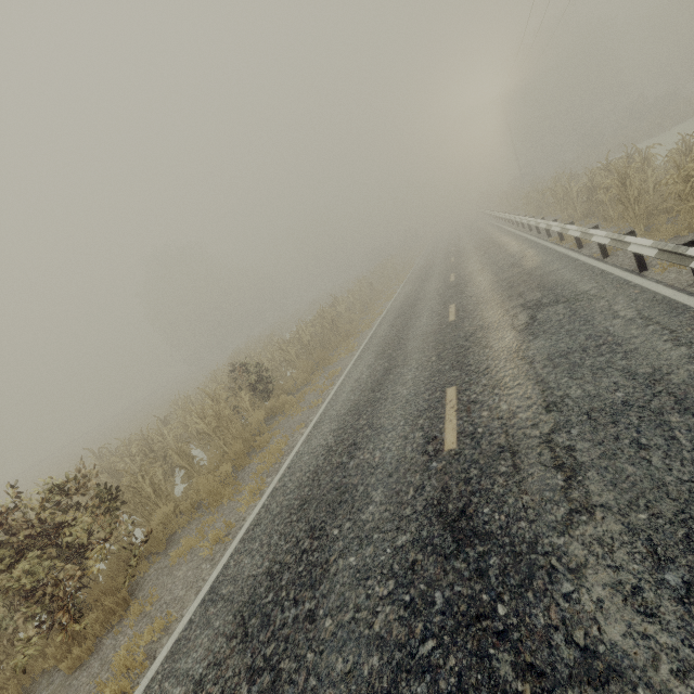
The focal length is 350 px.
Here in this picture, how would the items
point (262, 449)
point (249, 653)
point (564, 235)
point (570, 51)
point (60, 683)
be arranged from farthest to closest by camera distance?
point (570, 51) > point (564, 235) > point (262, 449) > point (60, 683) > point (249, 653)

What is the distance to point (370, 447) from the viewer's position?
579 centimetres

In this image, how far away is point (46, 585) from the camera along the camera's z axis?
18.1 feet

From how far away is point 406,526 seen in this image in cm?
381

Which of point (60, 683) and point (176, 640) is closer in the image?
point (176, 640)

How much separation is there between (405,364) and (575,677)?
21.8ft

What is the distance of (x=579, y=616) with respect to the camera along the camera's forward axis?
2.33 metres

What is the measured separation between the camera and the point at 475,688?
7.42ft

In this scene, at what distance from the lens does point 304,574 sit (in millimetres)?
3988

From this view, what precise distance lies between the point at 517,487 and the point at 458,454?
0.97 metres

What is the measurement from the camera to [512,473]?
3730 mm

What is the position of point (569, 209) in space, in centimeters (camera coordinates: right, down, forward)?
(944, -581, 1470)

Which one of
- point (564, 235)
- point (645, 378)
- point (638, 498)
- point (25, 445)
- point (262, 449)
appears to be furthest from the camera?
point (25, 445)

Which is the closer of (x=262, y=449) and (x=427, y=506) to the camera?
(x=427, y=506)

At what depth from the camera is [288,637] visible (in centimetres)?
334

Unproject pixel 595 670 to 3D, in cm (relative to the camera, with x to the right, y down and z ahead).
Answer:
(148, 192, 206)

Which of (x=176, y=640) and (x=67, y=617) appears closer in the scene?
(x=176, y=640)

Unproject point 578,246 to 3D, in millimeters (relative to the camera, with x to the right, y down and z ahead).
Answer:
(7063, -3060, 10586)
